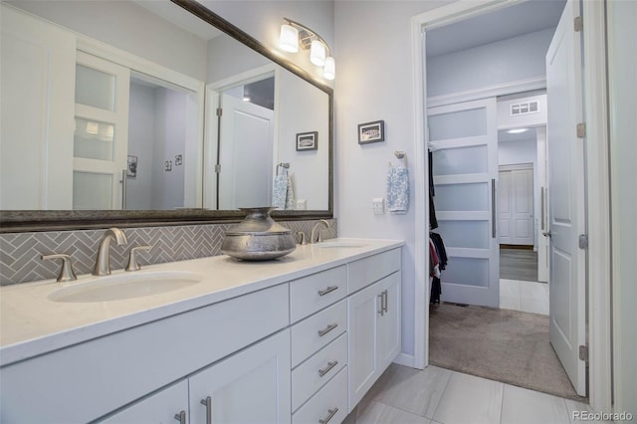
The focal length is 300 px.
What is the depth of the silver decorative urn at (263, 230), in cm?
122.2
